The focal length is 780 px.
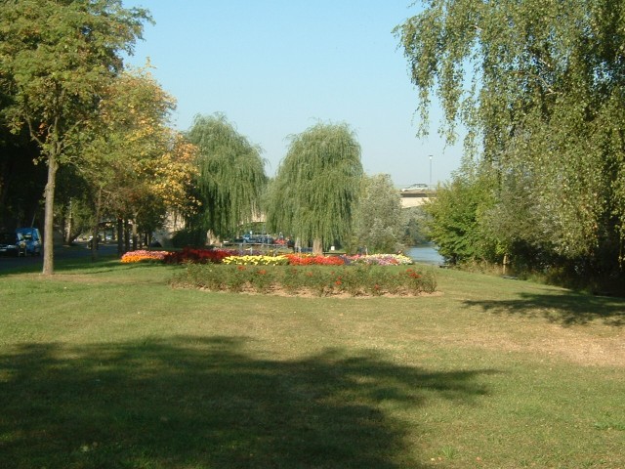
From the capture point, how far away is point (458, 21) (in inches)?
597

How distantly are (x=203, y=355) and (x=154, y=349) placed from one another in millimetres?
772

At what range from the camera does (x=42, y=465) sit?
546cm

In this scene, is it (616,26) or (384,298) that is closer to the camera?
(616,26)

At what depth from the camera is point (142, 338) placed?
39.9 feet

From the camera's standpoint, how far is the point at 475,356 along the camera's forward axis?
39.1 ft

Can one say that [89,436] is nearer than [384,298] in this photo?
Yes

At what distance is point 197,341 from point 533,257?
28629 mm

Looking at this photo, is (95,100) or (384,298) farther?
(95,100)

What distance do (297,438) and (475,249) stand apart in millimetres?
38519

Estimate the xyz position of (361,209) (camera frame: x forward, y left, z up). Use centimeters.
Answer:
(5125, -324, 163)

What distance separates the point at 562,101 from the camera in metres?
13.8

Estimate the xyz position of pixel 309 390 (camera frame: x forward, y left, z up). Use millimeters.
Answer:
(8766, 38, -1748)

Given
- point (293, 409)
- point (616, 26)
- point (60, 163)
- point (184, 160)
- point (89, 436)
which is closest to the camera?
point (89, 436)

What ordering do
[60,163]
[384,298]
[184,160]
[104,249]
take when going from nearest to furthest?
[384,298]
[60,163]
[184,160]
[104,249]

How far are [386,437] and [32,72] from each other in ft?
67.9

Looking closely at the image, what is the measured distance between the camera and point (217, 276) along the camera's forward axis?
21938 millimetres

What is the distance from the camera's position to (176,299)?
18562 mm

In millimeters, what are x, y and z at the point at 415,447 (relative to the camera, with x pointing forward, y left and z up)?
(6477, -854, -1769)

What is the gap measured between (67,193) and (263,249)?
13.8 metres

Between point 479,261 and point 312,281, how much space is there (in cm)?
2495

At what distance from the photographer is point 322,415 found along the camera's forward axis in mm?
7516

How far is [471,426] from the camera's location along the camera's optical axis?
7.27 metres
